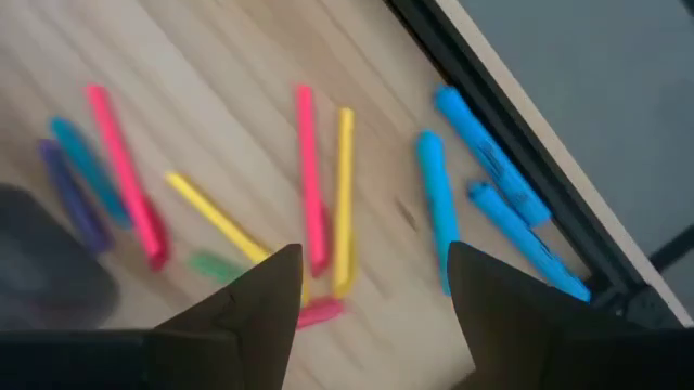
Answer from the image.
Question: Could a small leftward step, from the camera's view, help line the gripper up with the blue marker at <522, 196>?
A) no B) yes
Answer: A)

Question: As seen from the camera, a string stretched from the gripper to the blue marker at <522, 196> would run in which direction, right or left?
A) right B) left
Answer: A)

Question: Sweeping your eyes right to left across the picture, which one do you see second, the yellow marker at <343, 261> or the red marker at <150, 234>?
A) the red marker B) the yellow marker
Answer: A)

Question: Which side edge, left or right, could the red marker at <150, 234> reach with the shorter sideways trip?
A) left B) right
Answer: A)

